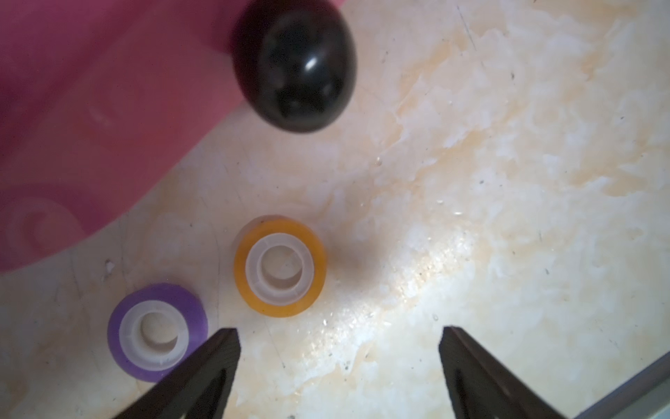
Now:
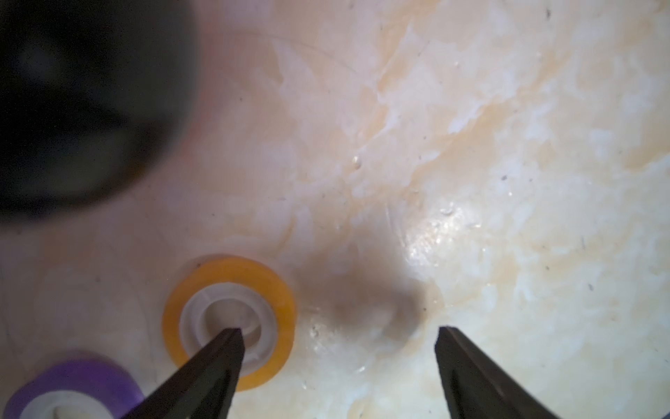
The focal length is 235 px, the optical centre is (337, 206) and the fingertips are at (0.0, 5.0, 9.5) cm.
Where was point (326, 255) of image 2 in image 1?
[351, 225]
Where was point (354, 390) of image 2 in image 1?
[363, 333]
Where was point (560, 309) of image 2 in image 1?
[523, 286]
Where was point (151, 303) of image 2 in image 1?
[225, 245]
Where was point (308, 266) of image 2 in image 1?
[338, 231]
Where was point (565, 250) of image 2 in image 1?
[527, 240]
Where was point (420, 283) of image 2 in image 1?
[418, 252]
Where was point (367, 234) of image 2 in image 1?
[382, 212]
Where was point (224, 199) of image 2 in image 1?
[286, 177]
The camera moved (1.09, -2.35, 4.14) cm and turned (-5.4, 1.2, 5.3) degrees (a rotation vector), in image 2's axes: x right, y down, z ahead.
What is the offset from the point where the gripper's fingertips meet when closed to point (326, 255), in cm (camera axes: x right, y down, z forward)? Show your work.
In image 1: (351, 225)
Lens distortion: small
With the camera's turn undone = (351, 225) rotated by (5.4, -1.2, -5.3) degrees = (347, 202)
Disparity in y = 202 - 255 = -53 px
Pixels from centre = 202 - 206 = -4 px
Depth = (focal length * move down - pixels from centre * move ahead) / disparity = (235 * (-2.35) - (-4) * 4.14) / (-53) = (-552.25 - (-16.56)) / (-53) = -535.69 / (-53) = 10.1 cm
Right of the camera = (x - centre x) * depth / focal length = (326 - 337) * 10.1 / 235 = -0.5 cm
Down from the camera = (y - centre y) * depth / focal length = (255 - 206) * 10.1 / 235 = 2.1 cm
Offset = (right, down, depth) - fingertips = (-0.5, 2.1, 10.1) - (0.0, 5.0, 9.5) = (-0.5, -2.9, 0.6) cm
Between the fingers? no
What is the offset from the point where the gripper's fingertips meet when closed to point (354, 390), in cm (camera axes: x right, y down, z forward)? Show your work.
In image 1: (363, 333)
Lens distortion: small
With the camera's turn undone = (363, 333) rotated by (5.4, -1.2, -5.3) degrees = (367, 303)
Disparity in y = 303 - 390 = -87 px
Pixels from centre = 303 - 206 = 97 px
Depth = (focal length * move down - pixels from centre * move ahead) / disparity = (235 * (-2.35) - 97 * 4.14) / (-87) = (-552.25 - 401.58) / (-87) = -953.83 / (-87) = 11.0 cm
Right of the camera ~ 0.8 cm
Down from the camera ~ 8.1 cm
Offset = (right, down, depth) - fingertips = (0.8, 8.1, 11.0) - (0.0, 5.0, 9.5) = (0.8, 3.1, 1.5) cm
Between the fingers? no
